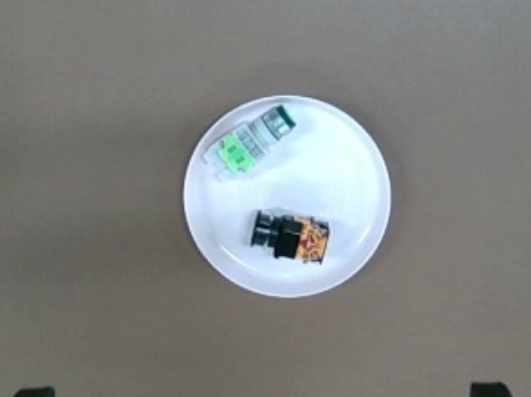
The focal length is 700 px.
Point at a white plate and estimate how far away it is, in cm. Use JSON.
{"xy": [327, 175], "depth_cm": 63.6}
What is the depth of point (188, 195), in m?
0.624
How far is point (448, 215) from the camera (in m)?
0.642
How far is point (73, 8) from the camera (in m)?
0.618
